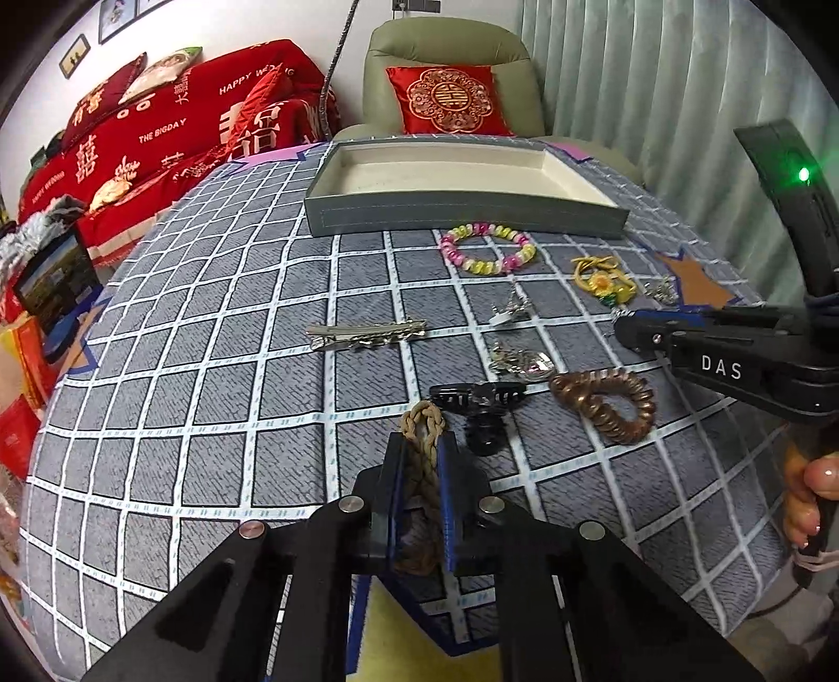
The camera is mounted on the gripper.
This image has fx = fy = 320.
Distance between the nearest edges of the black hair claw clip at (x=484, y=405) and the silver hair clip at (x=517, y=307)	4.7cm
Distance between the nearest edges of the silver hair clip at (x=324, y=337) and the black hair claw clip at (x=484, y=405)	4.0cm
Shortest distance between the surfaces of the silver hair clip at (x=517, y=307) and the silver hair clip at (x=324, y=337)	3.5cm
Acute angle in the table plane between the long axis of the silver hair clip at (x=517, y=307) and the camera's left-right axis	53 degrees
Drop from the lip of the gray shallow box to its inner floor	3.1cm
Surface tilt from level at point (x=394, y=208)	87 degrees
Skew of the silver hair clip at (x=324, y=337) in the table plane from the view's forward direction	89 degrees
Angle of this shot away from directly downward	43 degrees
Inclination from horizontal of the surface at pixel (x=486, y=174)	1 degree
